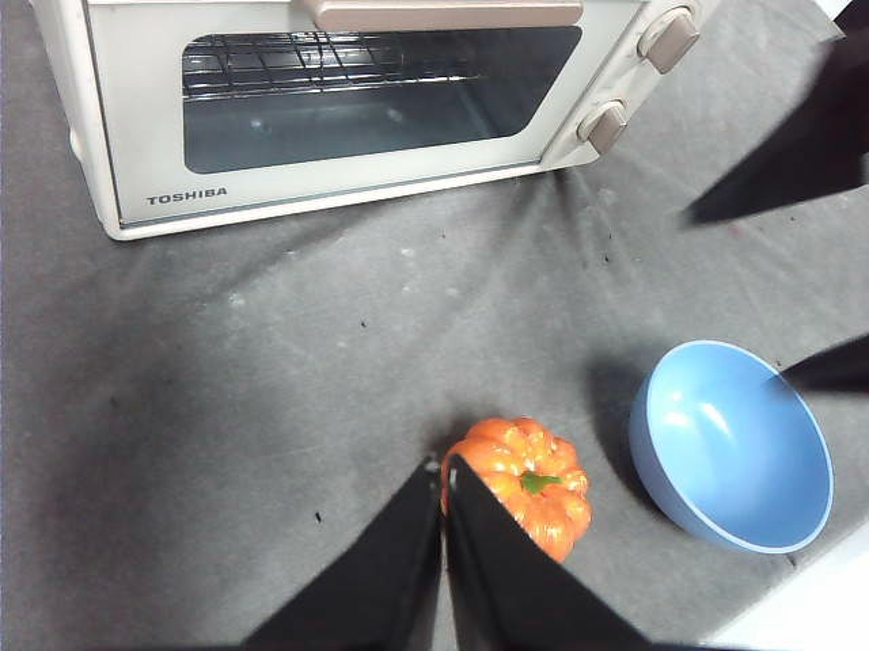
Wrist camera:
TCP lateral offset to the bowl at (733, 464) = 204 millimeters to the right
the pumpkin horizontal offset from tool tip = 44 millimeters to the right
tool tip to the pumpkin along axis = 153 millimeters
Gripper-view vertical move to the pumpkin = Down
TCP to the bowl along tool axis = 261 millimeters
